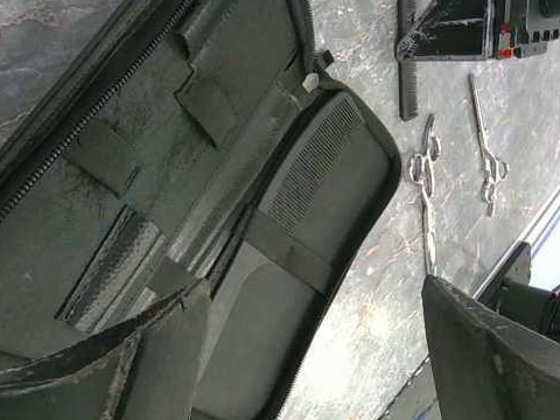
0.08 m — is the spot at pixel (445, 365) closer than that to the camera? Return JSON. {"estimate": false}
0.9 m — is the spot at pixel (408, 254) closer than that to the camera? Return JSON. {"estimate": true}
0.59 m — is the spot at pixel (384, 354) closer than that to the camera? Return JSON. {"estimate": true}
